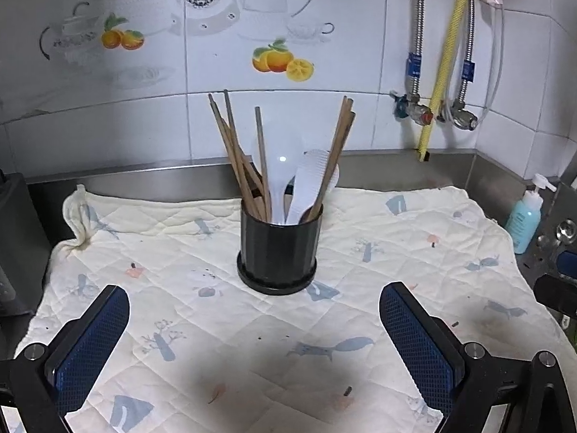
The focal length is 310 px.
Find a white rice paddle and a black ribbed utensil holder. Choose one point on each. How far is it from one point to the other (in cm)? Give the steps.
White rice paddle: at (311, 168), depth ~ 40.6 cm
Black ribbed utensil holder: at (275, 260), depth ~ 36.2 cm
Offset across the image ~ 12.5 cm
Depth offset = 40.6 - 36.2 = 4.4 cm
Total distance = sqrt(offset across the image**2 + depth offset**2) = sqrt(12.5**2 + 4.4**2) = 13.3 cm
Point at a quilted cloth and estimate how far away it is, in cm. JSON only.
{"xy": [226, 390], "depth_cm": 26.6}
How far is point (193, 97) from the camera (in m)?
0.44
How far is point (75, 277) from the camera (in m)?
0.39
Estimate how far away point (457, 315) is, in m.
0.33
